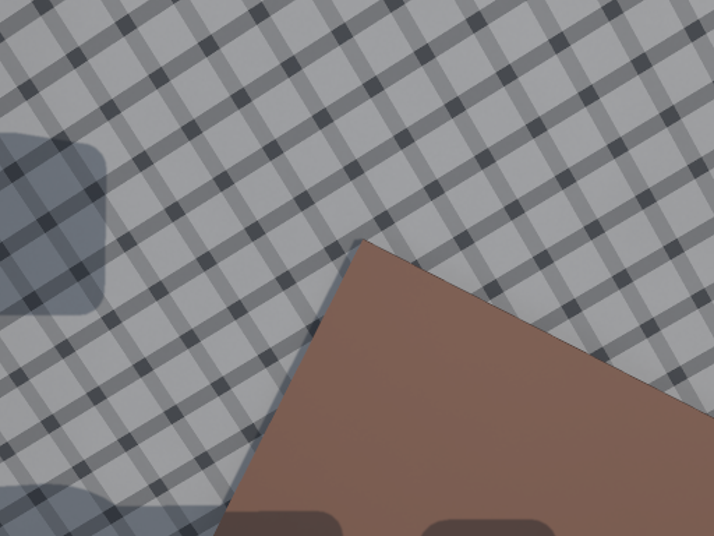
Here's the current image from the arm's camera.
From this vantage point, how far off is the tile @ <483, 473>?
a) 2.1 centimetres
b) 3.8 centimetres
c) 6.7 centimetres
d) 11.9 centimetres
d)
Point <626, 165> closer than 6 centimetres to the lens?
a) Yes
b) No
b)
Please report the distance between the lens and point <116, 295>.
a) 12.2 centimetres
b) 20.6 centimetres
a)
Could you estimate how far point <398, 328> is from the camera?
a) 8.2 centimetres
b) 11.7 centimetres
b)
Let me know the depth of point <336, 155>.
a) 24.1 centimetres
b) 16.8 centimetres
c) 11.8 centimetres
c)
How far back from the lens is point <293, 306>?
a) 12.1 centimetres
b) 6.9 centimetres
a)
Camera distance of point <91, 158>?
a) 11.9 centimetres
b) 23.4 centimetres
a)
